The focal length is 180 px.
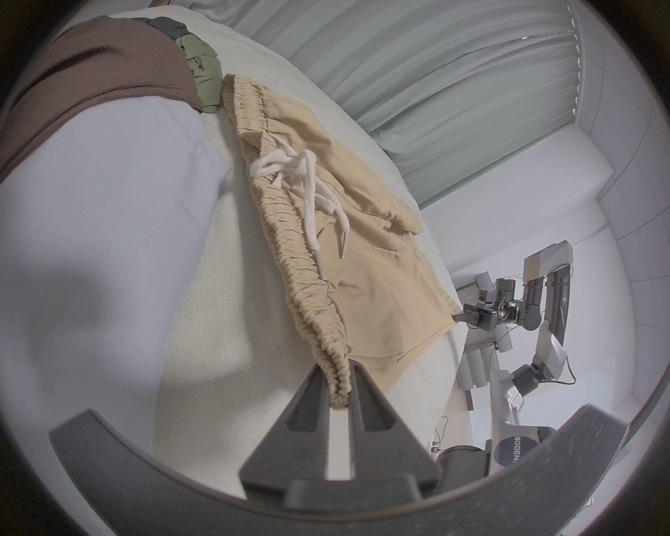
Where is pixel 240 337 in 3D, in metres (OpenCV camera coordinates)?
(-0.051, 0.037, 0.087)

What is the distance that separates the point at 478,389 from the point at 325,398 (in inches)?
124.14

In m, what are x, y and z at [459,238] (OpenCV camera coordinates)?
(1.450, -0.351, 1.835)

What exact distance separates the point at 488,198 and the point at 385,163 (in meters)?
1.605

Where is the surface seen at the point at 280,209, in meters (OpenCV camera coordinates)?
(-0.034, -0.037, 0.108)

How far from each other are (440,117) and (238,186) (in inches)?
65.54

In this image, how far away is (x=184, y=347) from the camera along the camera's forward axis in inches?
2.54

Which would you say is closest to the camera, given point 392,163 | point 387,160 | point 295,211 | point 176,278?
point 176,278

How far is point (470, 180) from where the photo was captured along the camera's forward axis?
1.651 meters

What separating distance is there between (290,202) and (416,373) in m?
0.257

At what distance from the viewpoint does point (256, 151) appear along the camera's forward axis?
0.410ft

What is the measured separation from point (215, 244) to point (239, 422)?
0.099 metres

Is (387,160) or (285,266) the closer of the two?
(285,266)

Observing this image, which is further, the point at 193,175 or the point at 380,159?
the point at 380,159

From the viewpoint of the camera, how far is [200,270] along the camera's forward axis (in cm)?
8.6

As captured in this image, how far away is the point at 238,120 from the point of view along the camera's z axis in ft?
0.380

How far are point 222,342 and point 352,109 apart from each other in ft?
4.742

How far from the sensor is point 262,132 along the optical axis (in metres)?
0.117

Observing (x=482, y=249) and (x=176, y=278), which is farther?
(x=482, y=249)

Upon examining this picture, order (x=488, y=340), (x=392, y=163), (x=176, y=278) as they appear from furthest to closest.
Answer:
1. (x=488, y=340)
2. (x=392, y=163)
3. (x=176, y=278)

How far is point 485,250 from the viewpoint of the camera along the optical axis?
68.34 inches

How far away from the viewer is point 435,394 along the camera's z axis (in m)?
0.244

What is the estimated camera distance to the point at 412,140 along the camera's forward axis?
1.220 m
